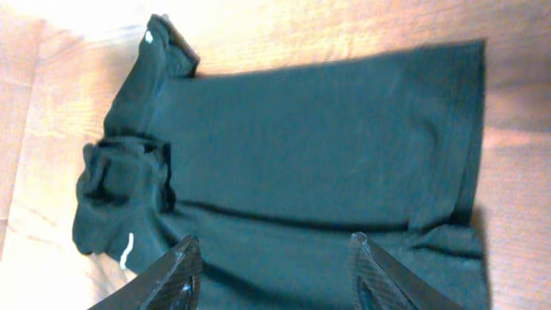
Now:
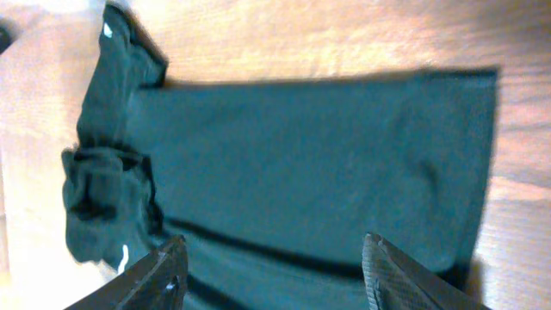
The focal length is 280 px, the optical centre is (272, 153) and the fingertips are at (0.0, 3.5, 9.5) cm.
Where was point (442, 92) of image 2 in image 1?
[439, 61]
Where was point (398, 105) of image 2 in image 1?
[401, 74]
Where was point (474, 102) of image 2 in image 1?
[465, 66]
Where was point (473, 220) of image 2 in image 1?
[472, 166]
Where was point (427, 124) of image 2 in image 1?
[426, 87]
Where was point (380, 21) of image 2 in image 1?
[387, 13]
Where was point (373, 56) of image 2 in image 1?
[380, 40]
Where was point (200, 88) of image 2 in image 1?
[226, 78]
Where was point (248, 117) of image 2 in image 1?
[269, 97]
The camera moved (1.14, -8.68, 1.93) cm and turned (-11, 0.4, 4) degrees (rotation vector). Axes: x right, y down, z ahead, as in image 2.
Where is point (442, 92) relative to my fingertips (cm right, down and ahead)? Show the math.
In image 1: (439, 61)
Lens distortion: small
With the camera's turn undone = (439, 61) rotated by (11, -0.4, -4) degrees = (442, -16)
Shift in y = -16 - 92 = -108 px
Pixels from centre = -16 - 153 = -169 px
Depth = (focal length × move down - pixels from centre × move ahead) / shift = (280 × (-8.68) - (-169) × 1.93) / (-108) = (-2430.4 - (-326.17)) / (-108) = -2104.23 / (-108) = 19.5 cm
Right of the camera = (x - centre x) × depth / focal length = (442 - 272) × 19.5 / 280 = 11.8 cm
Down from the camera = (y - centre y) × depth / focal length = (92 - 153) × 19.5 / 280 = -4.2 cm
From the fingertips = (right, down, depth) - fingertips = (11.8, -4.2, 19.5) - (0.0, 3.5, 9.5) = (11.8, -7.7, 10.0) cm
If I closed now, would that point be between the fingertips? no
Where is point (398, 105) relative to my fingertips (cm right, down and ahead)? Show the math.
In image 1: (401, 74)
Lens distortion: small
With the camera's turn undone = (401, 74) rotated by (11, -0.4, -4) degrees = (401, 2)
Shift in y = 2 - 105 = -103 px
Pixels from centre = 2 - 153 = -151 px
Depth = (focal length × move down - pixels from centre × move ahead) / shift = (280 × (-8.68) - (-151) × 1.93) / (-103) = (-2430.4 - (-291.43)) / (-103) = -2138.97 / (-103) = 20.8 cm
Right of the camera = (x - centre x) × depth / focal length = (398 - 272) × 20.8 / 280 = 9.4 cm
Down from the camera = (y - centre y) × depth / focal length = (105 - 153) × 20.8 / 280 = -3.6 cm
From the fingertips = (right, down, depth) - fingertips = (9.4, -3.6, 20.8) - (0.0, 3.5, 9.5) = (9.4, -7.1, 11.3) cm
If I closed now, would that point be between the fingertips? no
